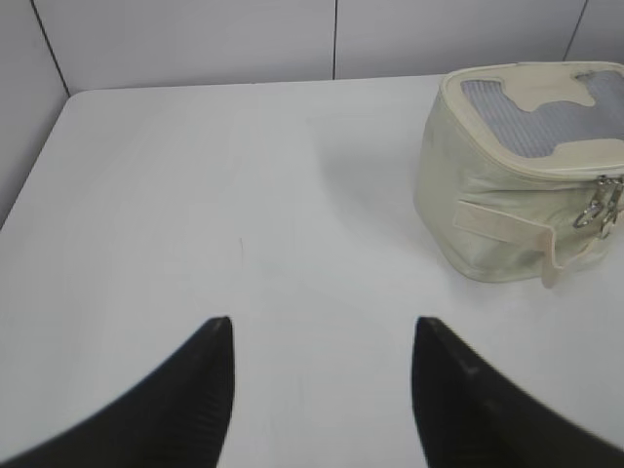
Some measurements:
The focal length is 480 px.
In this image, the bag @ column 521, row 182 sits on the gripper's right.
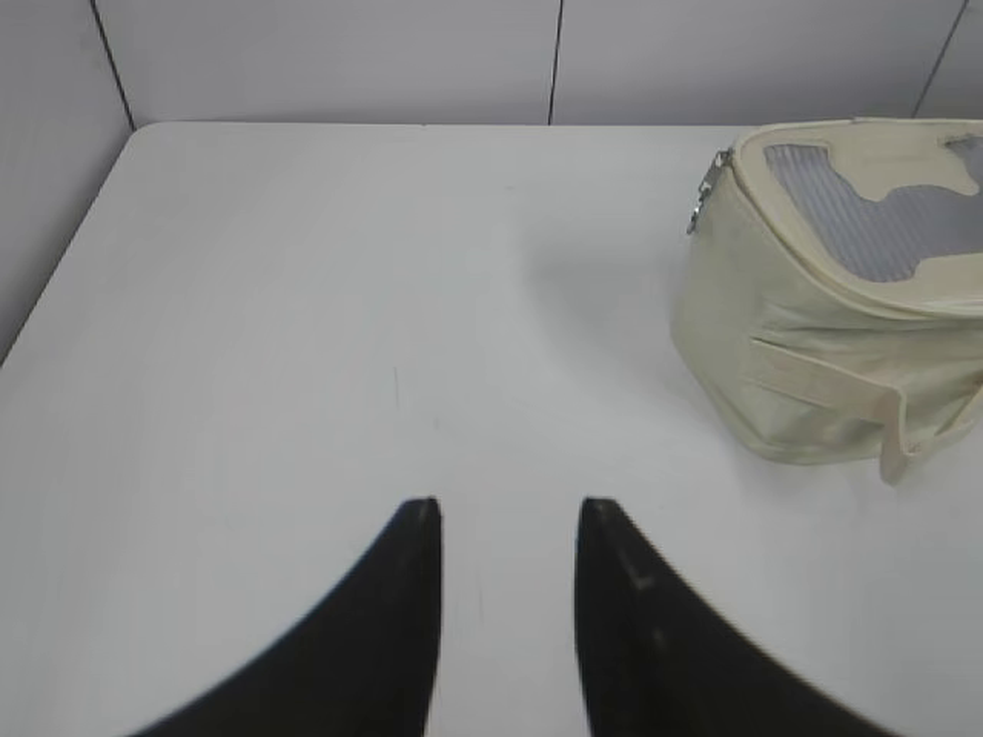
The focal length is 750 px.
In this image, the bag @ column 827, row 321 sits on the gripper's right.
